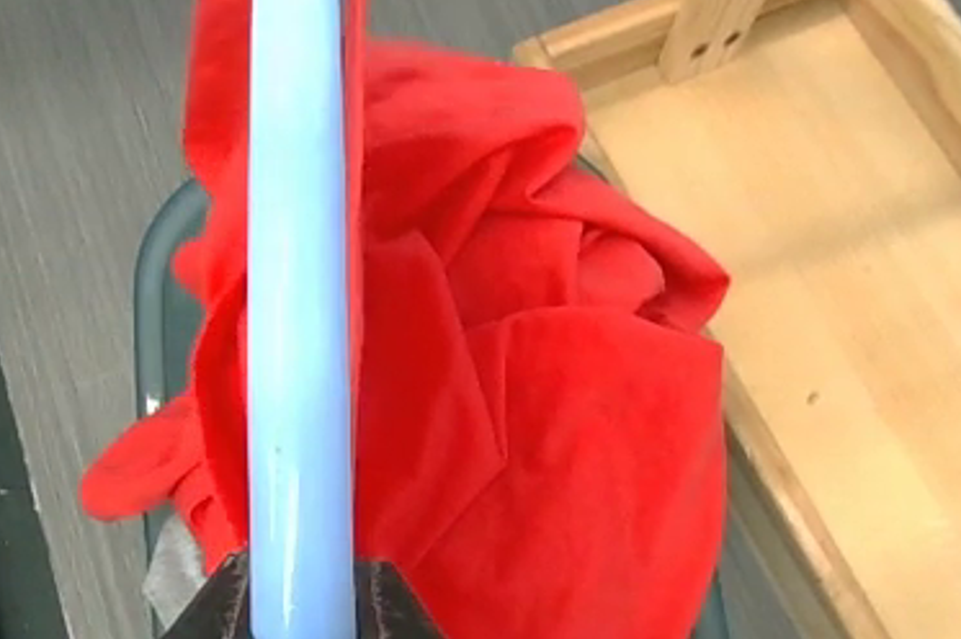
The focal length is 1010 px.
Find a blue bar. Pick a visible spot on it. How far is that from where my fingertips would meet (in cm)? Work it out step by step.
Where the fingertips would meet: pixel (314, 579), depth: about 14.9 cm
Blue bar: pixel (305, 619), depth: about 10.5 cm
Forward = object depth - fingertip depth = 10.5 - 14.9 = -4.4 cm
Right of the fingertips: about 0.0 cm
Down from the fingertips: about -0.1 cm
Total distance = sqrt(forward^2 + right^2 + down^2) = sqrt((-4.4)^2 + 0.0^2 + (-0.1)^2) = 4.4 cm
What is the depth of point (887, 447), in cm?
53.6
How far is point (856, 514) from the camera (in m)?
0.526
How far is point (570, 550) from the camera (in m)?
0.361
